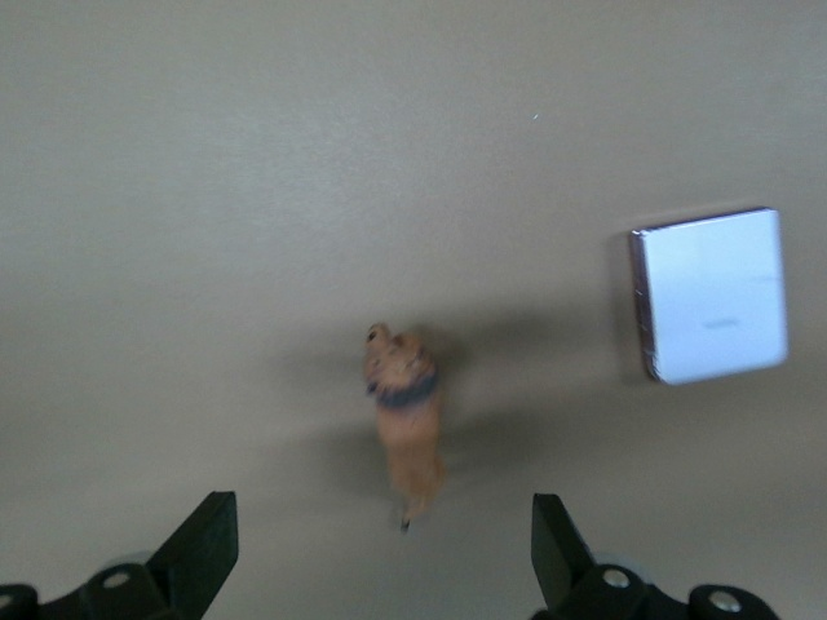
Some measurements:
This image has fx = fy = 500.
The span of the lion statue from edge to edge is 3 centimeters.
